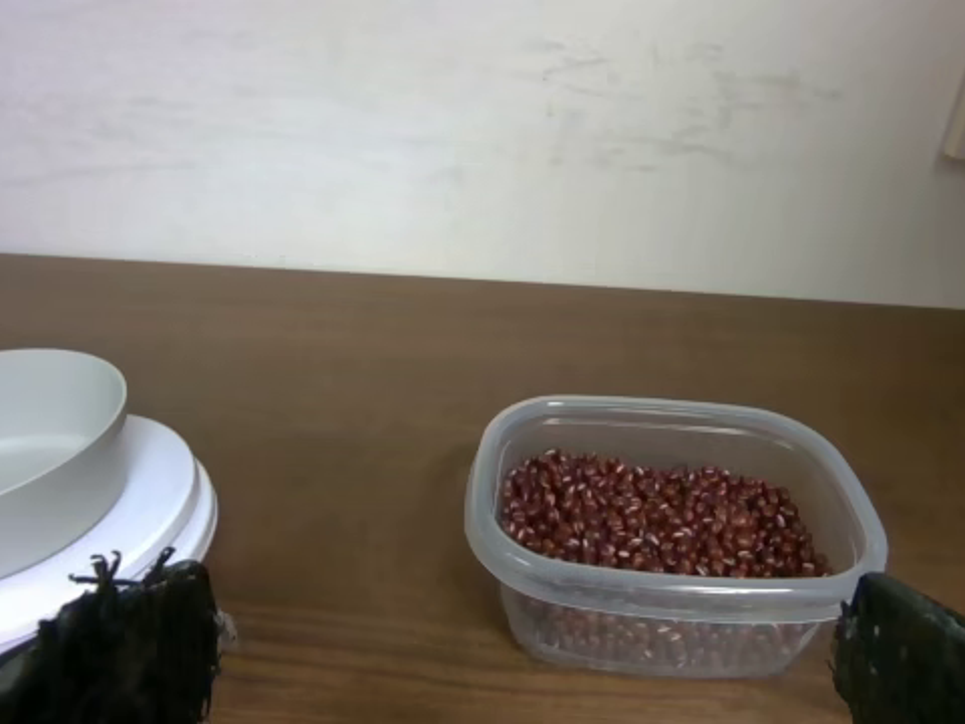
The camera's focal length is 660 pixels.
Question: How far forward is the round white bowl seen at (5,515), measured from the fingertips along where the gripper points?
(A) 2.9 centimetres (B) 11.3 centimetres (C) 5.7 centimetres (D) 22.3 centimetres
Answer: B

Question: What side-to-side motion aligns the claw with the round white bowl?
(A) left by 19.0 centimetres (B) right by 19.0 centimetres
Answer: A

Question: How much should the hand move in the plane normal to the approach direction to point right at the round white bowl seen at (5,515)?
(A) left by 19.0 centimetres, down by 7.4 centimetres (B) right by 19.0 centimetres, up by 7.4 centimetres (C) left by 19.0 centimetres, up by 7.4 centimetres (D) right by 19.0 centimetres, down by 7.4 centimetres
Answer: A

